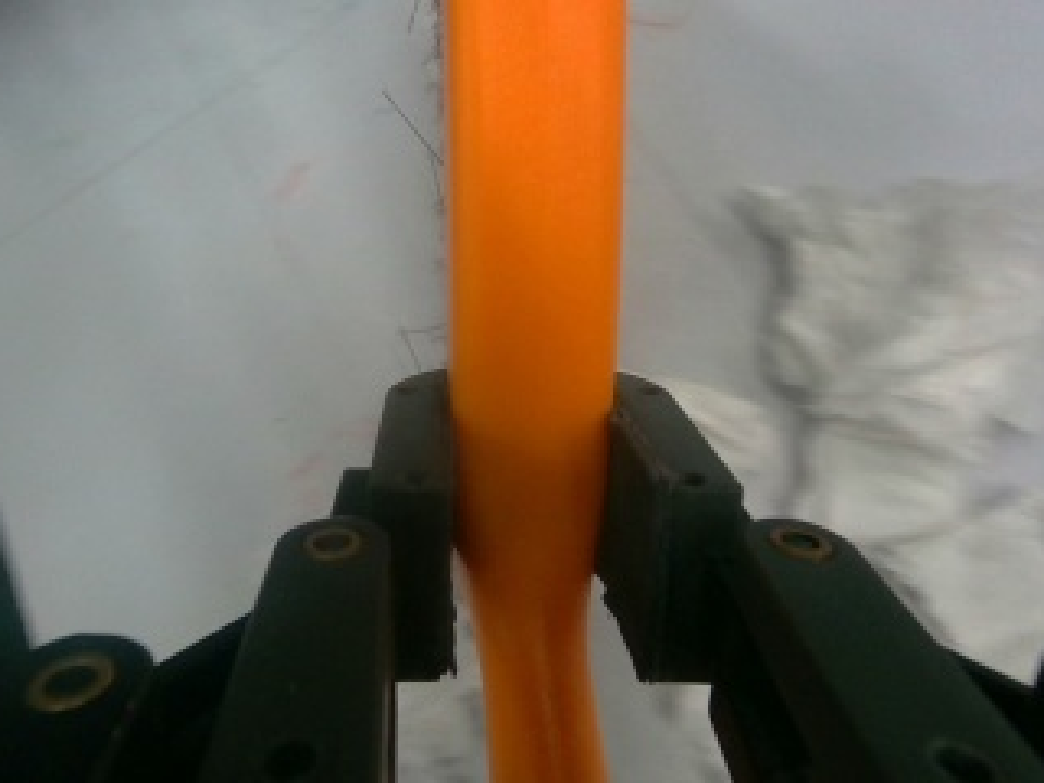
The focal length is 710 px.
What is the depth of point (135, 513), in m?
0.18
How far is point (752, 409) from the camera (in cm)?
15.5
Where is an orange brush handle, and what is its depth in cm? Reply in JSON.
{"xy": [533, 50], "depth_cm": 8.1}
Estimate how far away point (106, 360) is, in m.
0.20
